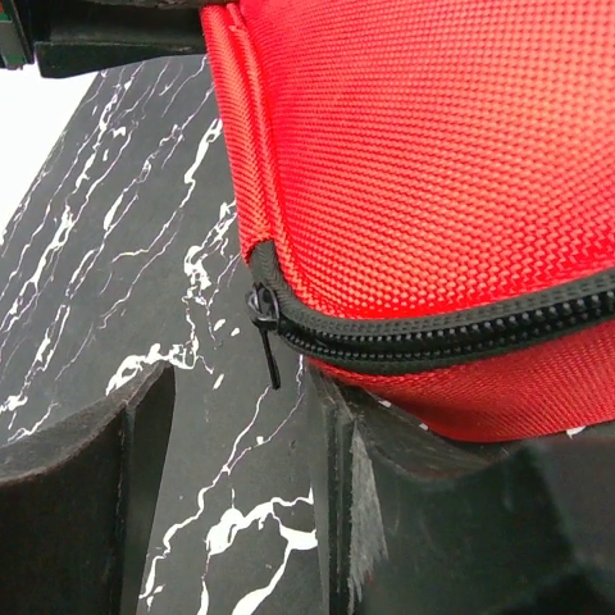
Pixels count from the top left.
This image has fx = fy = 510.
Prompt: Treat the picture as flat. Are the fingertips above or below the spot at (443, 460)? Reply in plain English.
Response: The fingertips appear above the spot at (443, 460) in the picture.

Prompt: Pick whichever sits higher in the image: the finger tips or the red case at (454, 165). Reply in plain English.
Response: The red case at (454, 165) is higher in the image.

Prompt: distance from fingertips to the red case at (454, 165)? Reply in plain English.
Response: It measures 3.2 in.

